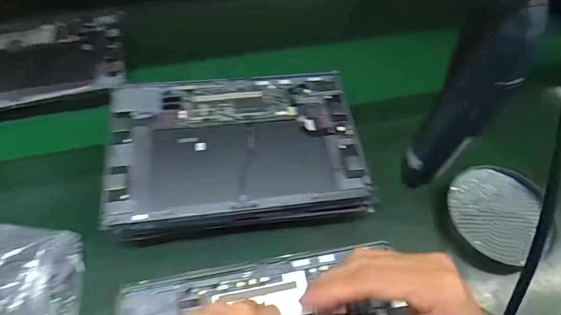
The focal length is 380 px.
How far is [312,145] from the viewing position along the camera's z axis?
40.6 cm

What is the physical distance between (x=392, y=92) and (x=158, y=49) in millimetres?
423

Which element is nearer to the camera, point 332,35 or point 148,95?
point 148,95

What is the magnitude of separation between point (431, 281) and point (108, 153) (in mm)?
313

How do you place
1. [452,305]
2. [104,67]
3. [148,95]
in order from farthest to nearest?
1. [104,67]
2. [148,95]
3. [452,305]

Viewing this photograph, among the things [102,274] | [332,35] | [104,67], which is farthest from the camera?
[332,35]

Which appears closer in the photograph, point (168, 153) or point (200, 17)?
point (168, 153)

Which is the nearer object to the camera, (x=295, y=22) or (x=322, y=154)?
(x=322, y=154)

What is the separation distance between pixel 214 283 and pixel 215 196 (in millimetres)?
80

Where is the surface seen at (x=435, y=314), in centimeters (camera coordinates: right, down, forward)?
(9.4, 9.5, 23.2)

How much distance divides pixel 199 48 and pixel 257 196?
437 millimetres

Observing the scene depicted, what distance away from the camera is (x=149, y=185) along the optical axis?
0.369 meters

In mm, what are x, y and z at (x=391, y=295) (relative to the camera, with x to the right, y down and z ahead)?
(68, 84, 234)

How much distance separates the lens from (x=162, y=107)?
0.417 metres

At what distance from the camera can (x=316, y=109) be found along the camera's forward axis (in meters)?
0.429

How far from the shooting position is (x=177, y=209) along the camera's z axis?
357mm

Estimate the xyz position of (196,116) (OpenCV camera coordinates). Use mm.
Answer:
(-91, -44, 414)

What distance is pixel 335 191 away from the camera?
1.231 ft

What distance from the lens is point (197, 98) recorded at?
1.389 feet

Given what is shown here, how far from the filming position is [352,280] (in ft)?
0.796

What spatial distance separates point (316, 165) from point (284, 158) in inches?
1.31

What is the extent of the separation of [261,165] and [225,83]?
0.373ft

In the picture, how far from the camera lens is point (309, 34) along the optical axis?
66.9 cm
